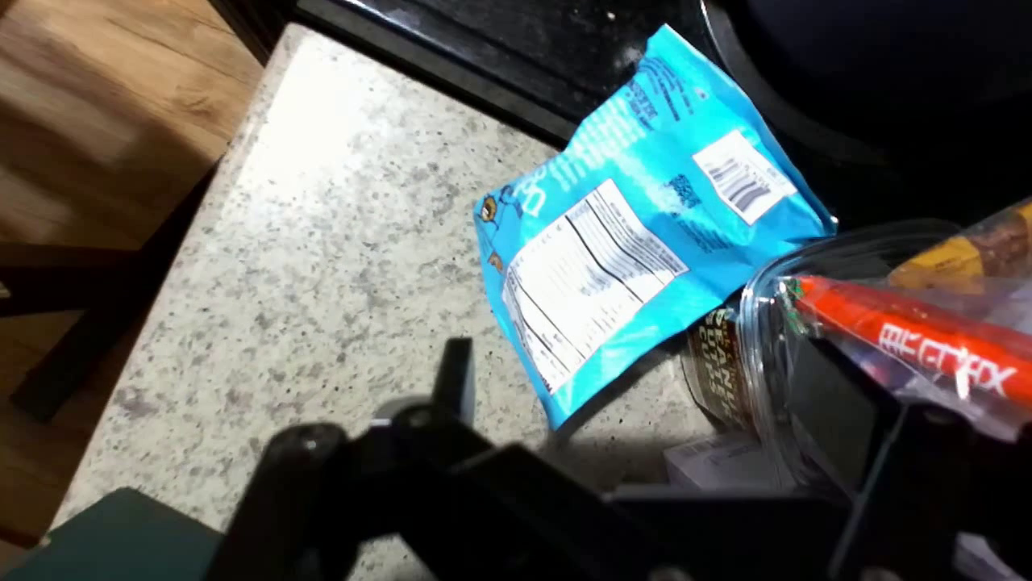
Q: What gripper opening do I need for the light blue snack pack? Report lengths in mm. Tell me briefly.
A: For the light blue snack pack, the width is 101 mm.
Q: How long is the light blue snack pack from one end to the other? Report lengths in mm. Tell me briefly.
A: The span of the light blue snack pack along its longest direction is 152 mm.
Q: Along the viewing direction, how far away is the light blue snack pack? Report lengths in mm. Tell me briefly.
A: Looking through the camera, the light blue snack pack is about 274 mm away.
